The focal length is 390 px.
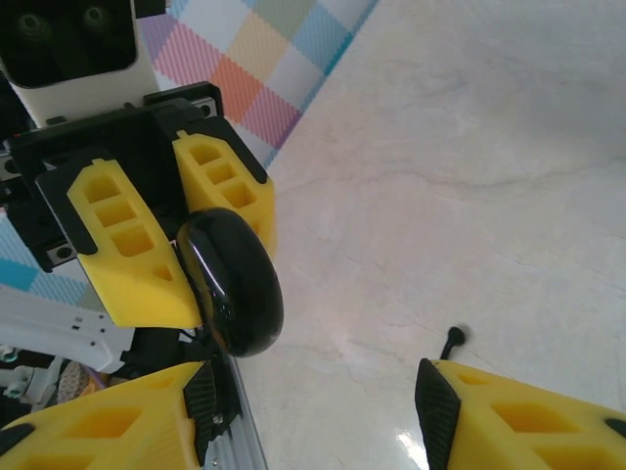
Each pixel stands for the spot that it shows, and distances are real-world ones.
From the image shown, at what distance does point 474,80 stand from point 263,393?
441 millimetres

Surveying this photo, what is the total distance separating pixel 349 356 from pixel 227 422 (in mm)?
220

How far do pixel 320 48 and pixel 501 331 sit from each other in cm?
62.7

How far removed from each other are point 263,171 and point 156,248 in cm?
5.0

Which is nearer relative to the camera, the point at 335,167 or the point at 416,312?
the point at 416,312

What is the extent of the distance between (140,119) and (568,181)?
0.31 metres

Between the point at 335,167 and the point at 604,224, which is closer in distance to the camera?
the point at 604,224

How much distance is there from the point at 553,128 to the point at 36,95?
365mm

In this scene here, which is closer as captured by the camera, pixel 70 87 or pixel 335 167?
pixel 70 87

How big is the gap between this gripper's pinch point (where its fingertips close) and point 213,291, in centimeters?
3.6

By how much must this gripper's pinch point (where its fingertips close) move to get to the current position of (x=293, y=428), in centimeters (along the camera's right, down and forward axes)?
(-1.7, 17.3, 32.3)

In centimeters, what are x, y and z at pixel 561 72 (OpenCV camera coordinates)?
(22.8, -14.7, 34.3)

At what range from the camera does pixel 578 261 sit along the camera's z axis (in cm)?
27.2

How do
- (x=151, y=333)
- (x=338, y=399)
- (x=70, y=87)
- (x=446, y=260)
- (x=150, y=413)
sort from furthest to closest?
(x=151, y=333) → (x=338, y=399) → (x=446, y=260) → (x=70, y=87) → (x=150, y=413)

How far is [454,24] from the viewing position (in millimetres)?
485

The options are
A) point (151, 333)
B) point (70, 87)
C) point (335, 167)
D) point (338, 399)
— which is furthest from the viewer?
point (335, 167)

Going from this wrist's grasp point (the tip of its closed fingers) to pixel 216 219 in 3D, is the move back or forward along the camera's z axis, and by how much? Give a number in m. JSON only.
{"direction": "forward", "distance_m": 0.018}

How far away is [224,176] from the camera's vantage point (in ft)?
0.48

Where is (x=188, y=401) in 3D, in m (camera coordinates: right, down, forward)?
(-0.024, 0.033, 0.076)

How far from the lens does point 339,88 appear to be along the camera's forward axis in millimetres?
647

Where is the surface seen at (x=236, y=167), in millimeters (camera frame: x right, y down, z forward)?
(-27, -26, 146)

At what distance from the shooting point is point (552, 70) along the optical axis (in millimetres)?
350

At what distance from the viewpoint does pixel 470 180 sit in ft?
1.22

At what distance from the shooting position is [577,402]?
6.7 centimetres

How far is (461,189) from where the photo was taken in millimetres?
376

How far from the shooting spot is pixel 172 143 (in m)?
0.15

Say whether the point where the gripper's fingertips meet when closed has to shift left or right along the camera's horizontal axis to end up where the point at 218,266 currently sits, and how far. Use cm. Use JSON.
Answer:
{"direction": "left", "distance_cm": 2.6}
